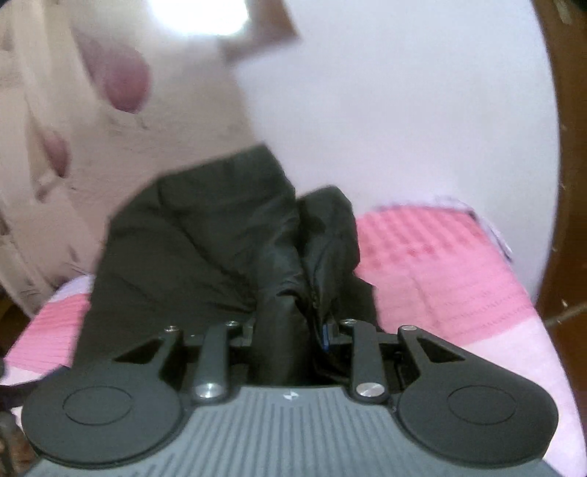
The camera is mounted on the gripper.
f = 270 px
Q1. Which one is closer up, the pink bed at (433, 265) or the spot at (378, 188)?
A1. pink bed at (433, 265)

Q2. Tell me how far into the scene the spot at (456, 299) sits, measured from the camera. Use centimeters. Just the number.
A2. 25.1

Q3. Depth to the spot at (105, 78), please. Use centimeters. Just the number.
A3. 32.0

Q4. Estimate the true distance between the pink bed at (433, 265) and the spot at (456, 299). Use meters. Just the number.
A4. 0.064

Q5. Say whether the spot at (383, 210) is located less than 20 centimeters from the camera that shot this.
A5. No

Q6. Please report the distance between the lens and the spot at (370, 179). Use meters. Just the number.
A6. 0.459

